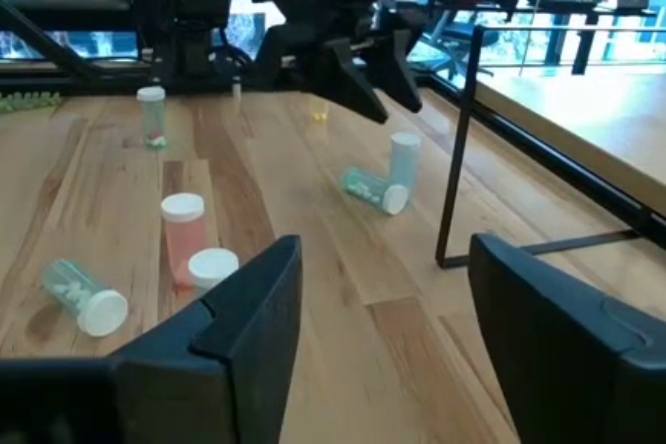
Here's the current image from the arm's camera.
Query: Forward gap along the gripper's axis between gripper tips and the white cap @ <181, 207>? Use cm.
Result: 18.8
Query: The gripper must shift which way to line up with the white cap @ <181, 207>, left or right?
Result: left
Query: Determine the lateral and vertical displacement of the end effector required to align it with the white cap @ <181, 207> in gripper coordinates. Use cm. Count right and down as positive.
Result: [-11.5, 7.6]
